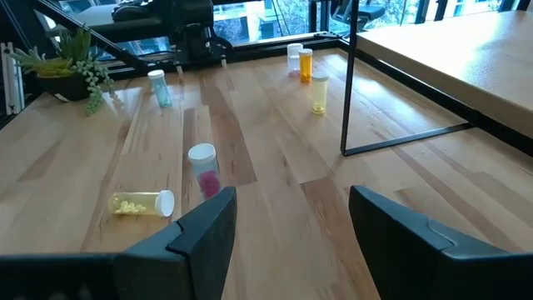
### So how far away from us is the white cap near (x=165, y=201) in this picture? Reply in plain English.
Estimated at 27.7 centimeters.

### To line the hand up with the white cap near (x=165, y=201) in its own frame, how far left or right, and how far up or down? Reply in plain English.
Move 12.1 centimeters left and 9.2 centimeters down.

